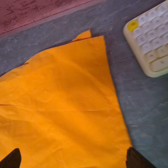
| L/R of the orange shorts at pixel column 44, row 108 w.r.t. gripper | Left. |
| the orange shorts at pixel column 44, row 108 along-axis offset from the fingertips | 0.16 m. |
